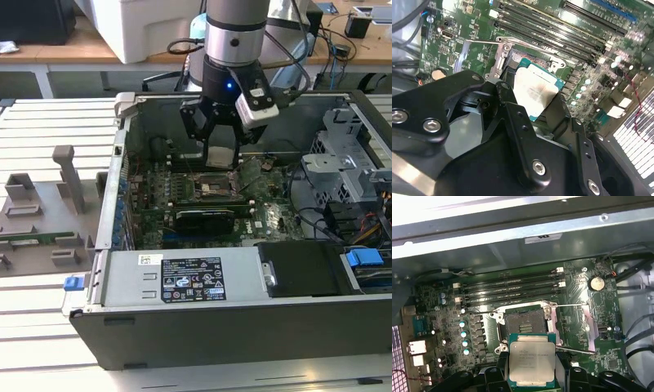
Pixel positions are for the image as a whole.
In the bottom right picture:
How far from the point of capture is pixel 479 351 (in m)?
0.24

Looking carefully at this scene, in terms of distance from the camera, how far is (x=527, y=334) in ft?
0.51

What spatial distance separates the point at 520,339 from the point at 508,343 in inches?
3.73

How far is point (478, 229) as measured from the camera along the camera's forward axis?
94 mm

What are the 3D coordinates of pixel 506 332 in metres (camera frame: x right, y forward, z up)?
(-0.023, 0.243, -0.054)

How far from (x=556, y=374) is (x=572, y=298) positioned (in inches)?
5.01

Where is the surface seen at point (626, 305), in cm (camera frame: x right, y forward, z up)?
(16.7, 25.7, -1.4)

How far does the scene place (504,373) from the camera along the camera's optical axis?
117 millimetres

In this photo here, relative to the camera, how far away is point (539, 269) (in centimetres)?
24.2

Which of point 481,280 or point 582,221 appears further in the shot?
point 481,280

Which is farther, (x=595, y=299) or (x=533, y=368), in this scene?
(x=595, y=299)

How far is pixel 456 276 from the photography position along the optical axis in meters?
0.24

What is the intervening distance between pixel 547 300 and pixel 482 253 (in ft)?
0.42

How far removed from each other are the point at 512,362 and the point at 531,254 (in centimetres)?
11.5

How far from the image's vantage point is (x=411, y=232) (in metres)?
0.09

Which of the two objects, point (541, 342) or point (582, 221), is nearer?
point (582, 221)

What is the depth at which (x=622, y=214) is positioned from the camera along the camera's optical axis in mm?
93
